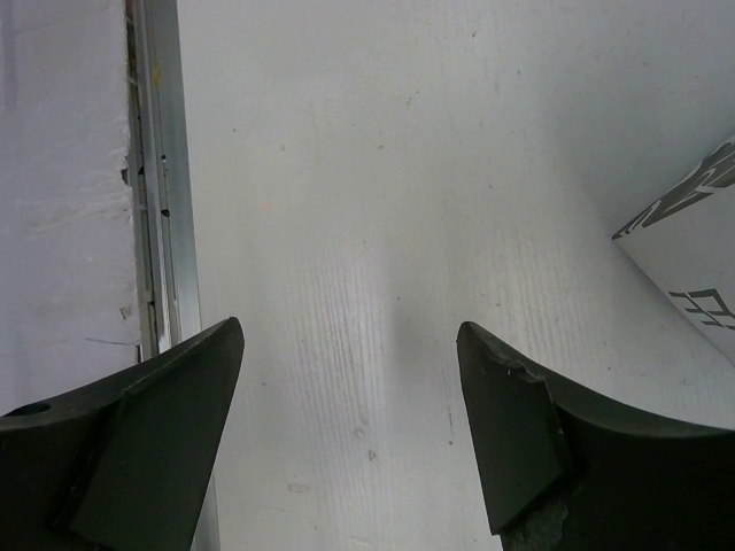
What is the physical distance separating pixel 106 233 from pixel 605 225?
0.327 meters

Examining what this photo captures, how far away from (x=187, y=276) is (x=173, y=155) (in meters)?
0.087

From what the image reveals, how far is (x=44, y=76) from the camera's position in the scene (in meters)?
0.338

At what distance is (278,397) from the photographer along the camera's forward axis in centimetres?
28.6

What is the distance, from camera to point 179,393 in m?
0.100

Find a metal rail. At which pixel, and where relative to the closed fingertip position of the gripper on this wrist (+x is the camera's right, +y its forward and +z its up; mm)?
[161, 172], offset (-141, 169, 95)

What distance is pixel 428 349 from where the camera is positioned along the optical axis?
270 mm

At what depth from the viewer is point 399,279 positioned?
27.6 centimetres

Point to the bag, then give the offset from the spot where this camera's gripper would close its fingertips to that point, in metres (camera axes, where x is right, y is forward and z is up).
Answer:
[689, 258], offset (0.145, 0.042, 0.027)

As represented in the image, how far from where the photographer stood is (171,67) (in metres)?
0.321

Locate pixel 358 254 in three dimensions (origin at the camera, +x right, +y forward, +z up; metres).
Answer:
(-0.006, 0.282, 0.018)

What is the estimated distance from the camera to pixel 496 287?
10.41 inches

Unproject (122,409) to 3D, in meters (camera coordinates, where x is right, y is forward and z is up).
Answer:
(-0.043, 0.077, -0.022)

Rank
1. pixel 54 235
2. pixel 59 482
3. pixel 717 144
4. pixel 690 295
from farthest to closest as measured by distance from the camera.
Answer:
pixel 54 235, pixel 717 144, pixel 690 295, pixel 59 482

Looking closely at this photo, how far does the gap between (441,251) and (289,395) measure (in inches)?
5.13

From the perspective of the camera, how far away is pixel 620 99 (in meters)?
0.258

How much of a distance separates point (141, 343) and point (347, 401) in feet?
0.484

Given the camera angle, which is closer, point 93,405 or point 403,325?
point 93,405

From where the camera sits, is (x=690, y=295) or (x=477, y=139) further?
(x=477, y=139)
